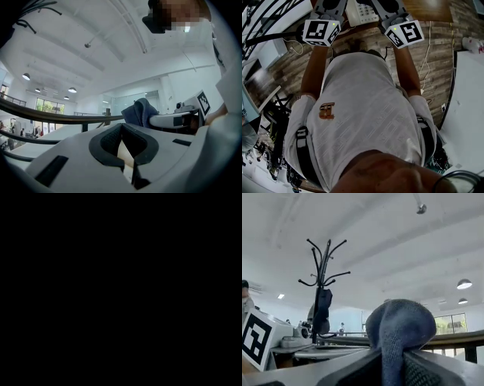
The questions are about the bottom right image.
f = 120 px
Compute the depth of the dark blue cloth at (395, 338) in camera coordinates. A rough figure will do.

0.10 m

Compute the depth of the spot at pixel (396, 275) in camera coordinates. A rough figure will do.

5.51 m

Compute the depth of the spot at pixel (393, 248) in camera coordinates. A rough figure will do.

4.10 m

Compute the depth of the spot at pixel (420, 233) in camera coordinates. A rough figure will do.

3.33 m

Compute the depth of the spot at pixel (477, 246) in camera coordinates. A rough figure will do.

3.02 m

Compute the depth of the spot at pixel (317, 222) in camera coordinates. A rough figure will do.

3.31 m

